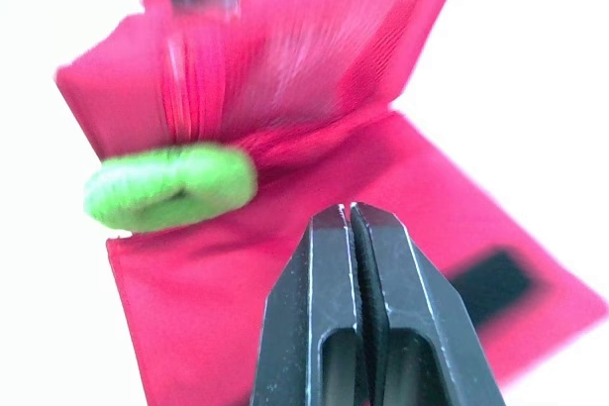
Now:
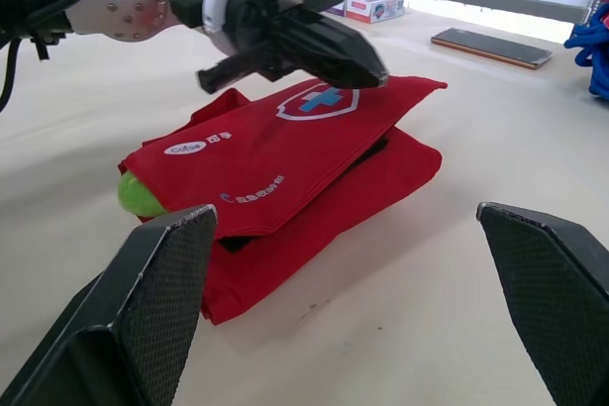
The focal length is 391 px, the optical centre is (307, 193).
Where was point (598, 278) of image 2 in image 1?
on the gripper
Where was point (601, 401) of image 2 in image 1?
on the gripper
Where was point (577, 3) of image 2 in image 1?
out of view
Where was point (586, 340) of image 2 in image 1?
on the gripper
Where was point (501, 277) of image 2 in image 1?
on the gripper
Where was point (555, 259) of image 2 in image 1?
on the gripper
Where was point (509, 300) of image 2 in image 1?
on the gripper
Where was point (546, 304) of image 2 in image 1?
on the gripper
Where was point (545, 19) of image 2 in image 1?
out of view
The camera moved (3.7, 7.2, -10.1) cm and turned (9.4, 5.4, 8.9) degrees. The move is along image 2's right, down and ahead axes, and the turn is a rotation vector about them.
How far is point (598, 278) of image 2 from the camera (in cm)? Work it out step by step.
In image 1: it moves with the camera, so can't triangulate
Depth by eye ≈ 6.3 cm
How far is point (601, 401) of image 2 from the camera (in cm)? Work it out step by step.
In image 1: it moves with the camera, so can't triangulate
Depth by eye ≈ 6.2 cm
